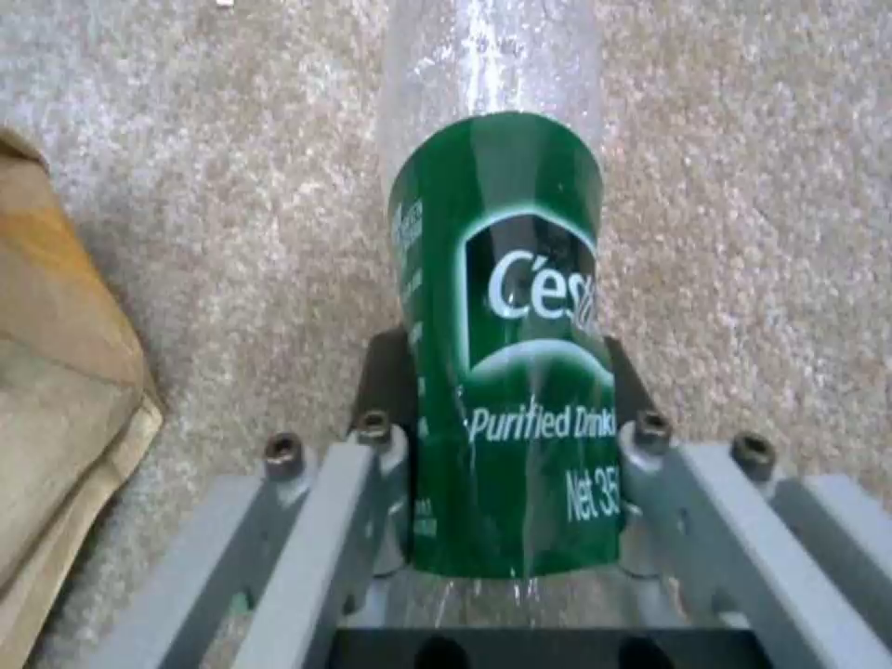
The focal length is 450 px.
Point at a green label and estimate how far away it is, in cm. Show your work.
Pixel: (497, 201)
Endpoints: (413, 351), (602, 339)
Span in the image = √((602 − 413)² + (351 − 339)²) = 189 px
Real span ≈ 4.0 cm
Depth = focal length × real span / span in the image = 450 × 4.0 / 189 = 9.5 cm
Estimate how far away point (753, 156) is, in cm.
15.1
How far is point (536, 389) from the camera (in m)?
0.086
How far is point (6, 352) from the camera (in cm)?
10.7
